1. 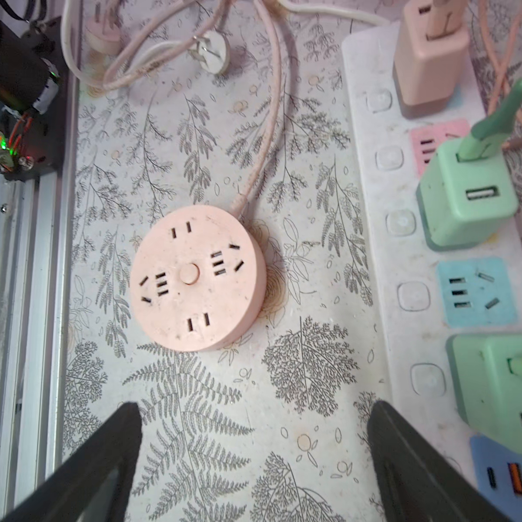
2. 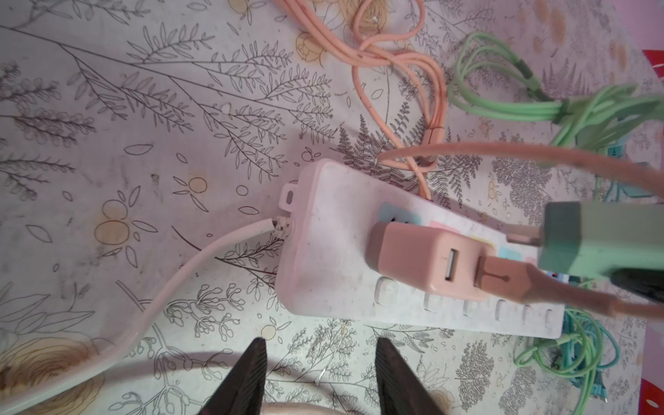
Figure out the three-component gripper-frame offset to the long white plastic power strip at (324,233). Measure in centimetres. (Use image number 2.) 0 cm right, 3 cm up, 4 cm forward
